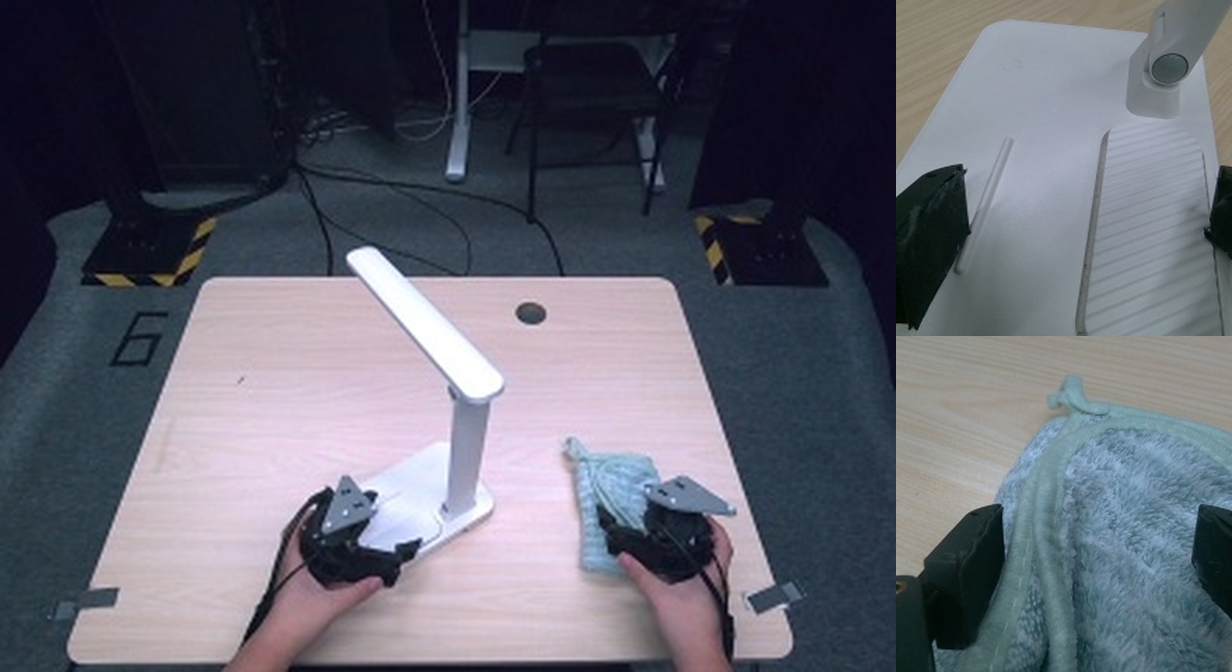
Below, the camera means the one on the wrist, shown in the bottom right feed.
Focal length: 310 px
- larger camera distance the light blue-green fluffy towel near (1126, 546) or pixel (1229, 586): the light blue-green fluffy towel near (1126, 546)
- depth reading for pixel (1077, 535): 98 mm
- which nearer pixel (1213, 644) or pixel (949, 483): pixel (1213, 644)
